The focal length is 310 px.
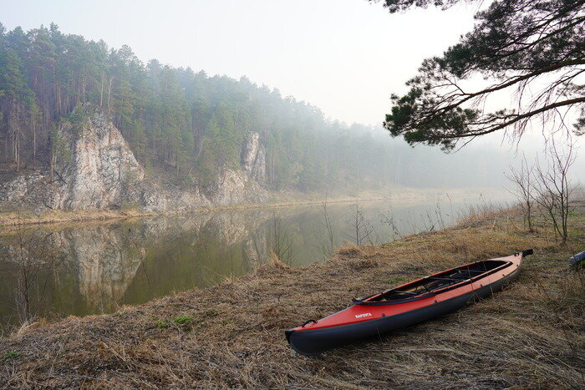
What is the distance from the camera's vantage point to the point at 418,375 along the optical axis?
244 cm

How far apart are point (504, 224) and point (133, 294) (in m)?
11.6

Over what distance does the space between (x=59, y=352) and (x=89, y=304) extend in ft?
15.1

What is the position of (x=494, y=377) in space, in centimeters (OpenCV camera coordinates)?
(142, 129, 218)

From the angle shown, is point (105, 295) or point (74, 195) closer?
point (105, 295)

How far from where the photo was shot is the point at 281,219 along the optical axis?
995 inches

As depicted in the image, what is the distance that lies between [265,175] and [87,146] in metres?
25.1

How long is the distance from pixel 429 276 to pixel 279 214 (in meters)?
26.1

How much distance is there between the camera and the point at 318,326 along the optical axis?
298cm

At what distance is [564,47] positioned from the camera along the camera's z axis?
4.75m

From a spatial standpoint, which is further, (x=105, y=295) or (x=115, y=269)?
(x=115, y=269)

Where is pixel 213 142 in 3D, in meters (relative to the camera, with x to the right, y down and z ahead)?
(-9.81, -6.54, 38.47)

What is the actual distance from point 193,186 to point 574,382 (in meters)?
36.7

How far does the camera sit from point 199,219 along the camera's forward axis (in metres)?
26.3

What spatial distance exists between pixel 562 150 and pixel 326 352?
7038 millimetres

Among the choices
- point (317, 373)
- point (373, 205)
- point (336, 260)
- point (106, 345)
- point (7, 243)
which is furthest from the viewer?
point (373, 205)

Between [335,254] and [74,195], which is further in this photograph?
[74,195]

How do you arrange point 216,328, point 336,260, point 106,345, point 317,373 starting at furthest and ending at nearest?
point 336,260 → point 216,328 → point 106,345 → point 317,373

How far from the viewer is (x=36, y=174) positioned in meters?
25.8

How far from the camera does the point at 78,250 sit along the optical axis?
1338 cm

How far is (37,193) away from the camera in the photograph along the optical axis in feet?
80.4

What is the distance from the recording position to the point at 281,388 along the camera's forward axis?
2449 millimetres

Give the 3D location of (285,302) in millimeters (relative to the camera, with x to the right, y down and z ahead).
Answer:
(-110, 1671, 4797)
